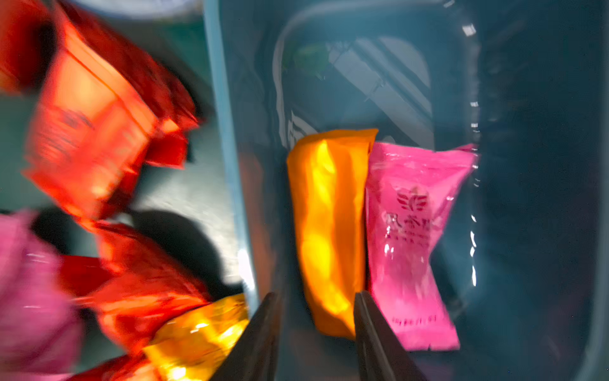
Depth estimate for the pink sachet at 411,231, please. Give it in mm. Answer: 126 mm.
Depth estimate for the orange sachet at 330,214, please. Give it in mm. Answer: 121 mm.
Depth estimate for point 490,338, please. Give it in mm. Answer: 145 mm.
